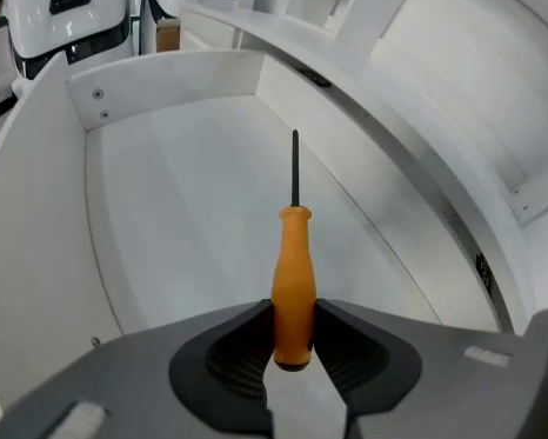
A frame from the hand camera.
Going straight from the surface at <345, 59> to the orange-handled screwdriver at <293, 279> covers 41.9 centimeters.
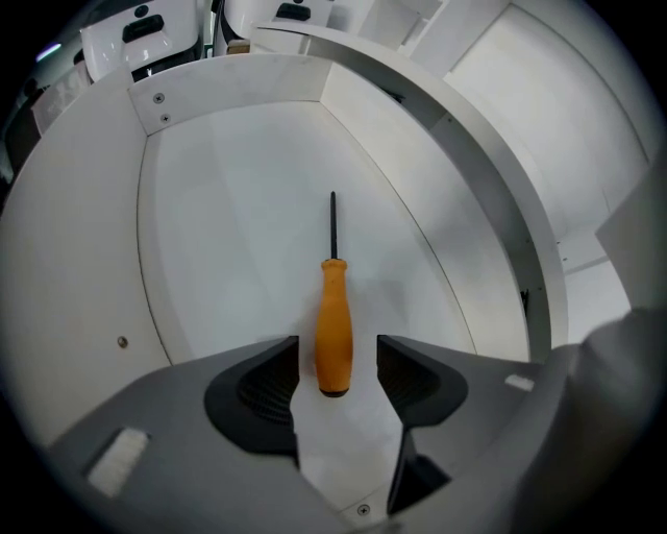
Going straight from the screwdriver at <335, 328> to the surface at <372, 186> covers 16.6 centimeters.
